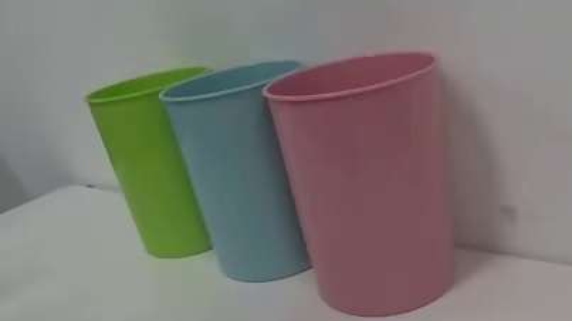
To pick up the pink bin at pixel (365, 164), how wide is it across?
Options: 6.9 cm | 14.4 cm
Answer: 14.4 cm
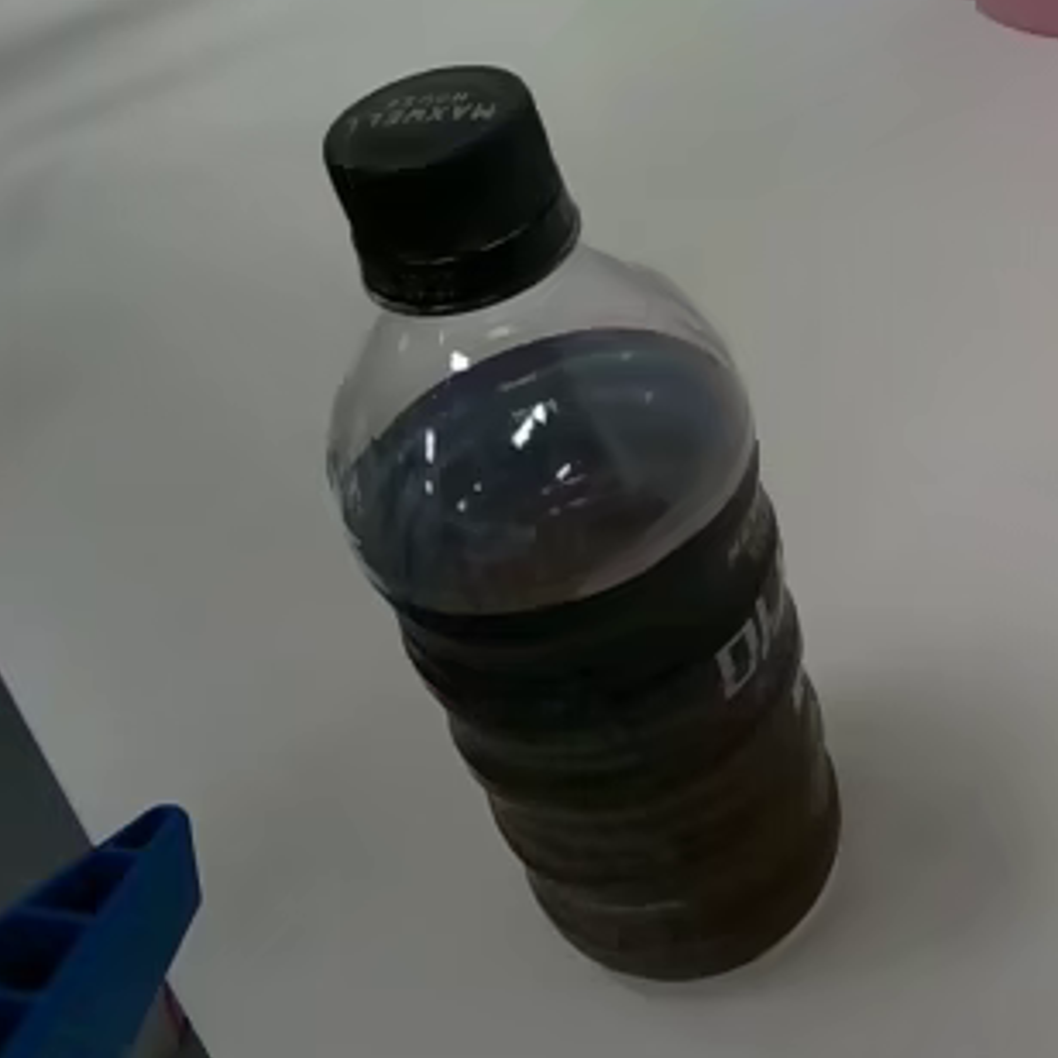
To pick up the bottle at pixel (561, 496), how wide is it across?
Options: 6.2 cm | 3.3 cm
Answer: 6.2 cm
